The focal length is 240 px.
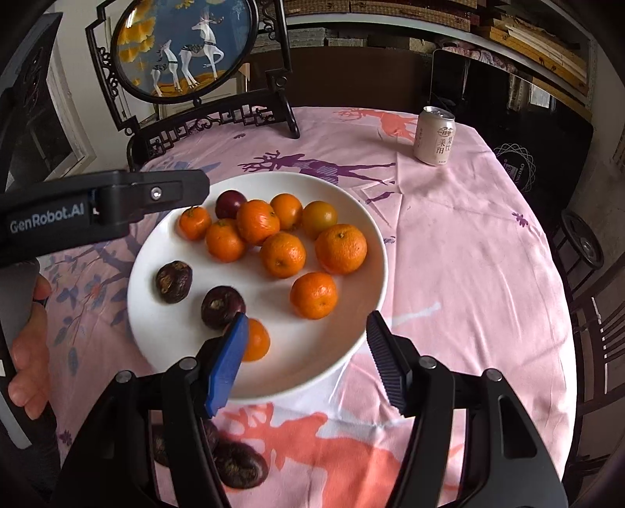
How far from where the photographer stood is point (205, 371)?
73 millimetres

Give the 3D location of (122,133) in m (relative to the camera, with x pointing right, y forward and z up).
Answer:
(-1.100, 0.953, 0.719)

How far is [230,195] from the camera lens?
0.835 feet

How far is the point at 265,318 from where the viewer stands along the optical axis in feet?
0.662

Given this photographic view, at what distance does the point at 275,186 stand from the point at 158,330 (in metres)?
0.208

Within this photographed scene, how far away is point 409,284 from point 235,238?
0.172 m

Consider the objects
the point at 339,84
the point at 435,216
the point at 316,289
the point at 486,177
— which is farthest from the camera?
the point at 339,84

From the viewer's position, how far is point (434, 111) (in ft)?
0.970

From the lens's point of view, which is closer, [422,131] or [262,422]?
[262,422]

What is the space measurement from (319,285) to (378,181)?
0.196m

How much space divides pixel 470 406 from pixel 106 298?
1.196ft

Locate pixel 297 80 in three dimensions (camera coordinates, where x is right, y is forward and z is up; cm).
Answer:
(-5.5, 89.8, 80.6)

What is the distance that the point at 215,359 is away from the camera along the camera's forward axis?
0.078 m

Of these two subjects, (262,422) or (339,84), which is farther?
(339,84)

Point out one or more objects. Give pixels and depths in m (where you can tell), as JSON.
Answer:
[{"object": "white plate", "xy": [352, 219]}, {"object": "pink deer-print cloth", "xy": [469, 253], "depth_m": 0.225}, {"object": "orange", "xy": [314, 295], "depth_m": 0.184}, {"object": "drink can", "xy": [434, 136], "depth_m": 0.299}, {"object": "black stand", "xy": [187, 50]}]

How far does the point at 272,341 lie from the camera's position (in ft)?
0.619

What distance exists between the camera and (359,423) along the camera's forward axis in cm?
14.6

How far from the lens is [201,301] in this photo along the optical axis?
21.4 cm
